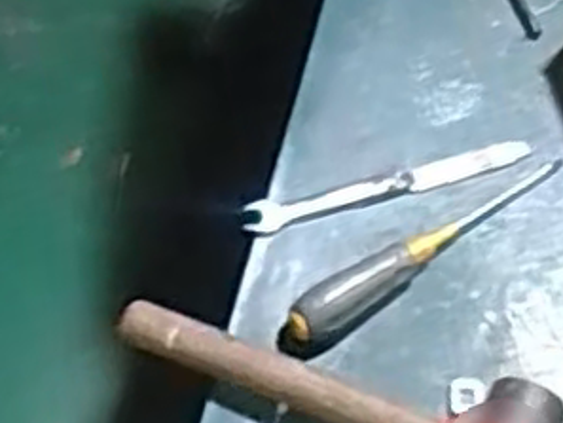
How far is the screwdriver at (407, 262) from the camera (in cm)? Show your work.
Edges: (296, 357), (557, 160)
Physical size across the view ≈ 21.8 cm
Size in pixels = √((557 - 296)² + (357 - 160)²) = 327 px
Focal length ≈ 1180 px
Depth = focal length · physical size / size in pixels = 1180 · 21.8 / 327 = 78.7 cm
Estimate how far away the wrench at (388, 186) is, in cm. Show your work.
Edges: (241, 224), (531, 148)
Physical size across the view ≈ 20.6 cm
Size in pixels = √((531 - 241)² + (224 - 148)²) = 300 px
Depth = focal length · physical size / size in pixels = 1180 · 20.6 / 300 = 81.0 cm
